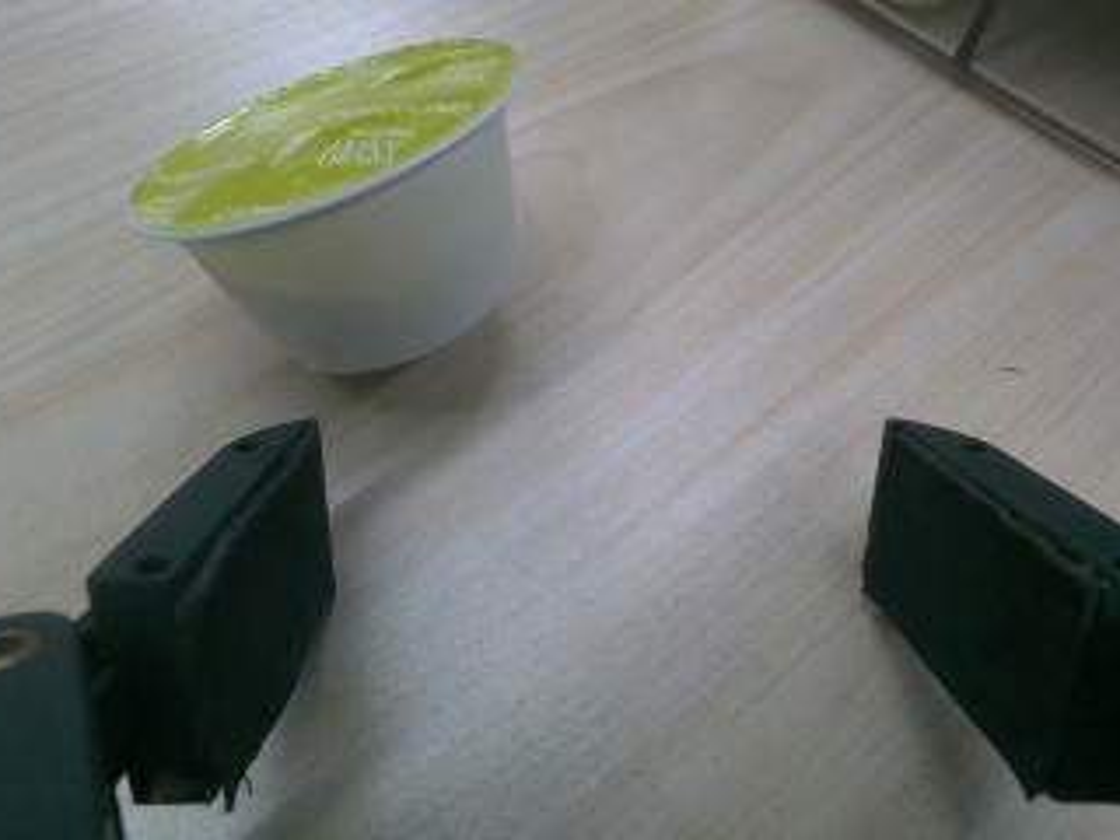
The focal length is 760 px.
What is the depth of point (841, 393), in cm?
12.2
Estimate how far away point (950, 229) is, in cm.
13.9
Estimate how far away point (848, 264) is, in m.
0.135
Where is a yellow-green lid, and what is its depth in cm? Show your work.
Pixel: (358, 124)
Opposite edges: (132, 211), (515, 67)
Apparent size = √((515 − 132)² + (211 − 67)²) = 409 px
True size ≈ 5.2 cm
Distance from the camera = focal length × true size / apparent size = 760 × 5.2 / 409 = 9.7 cm
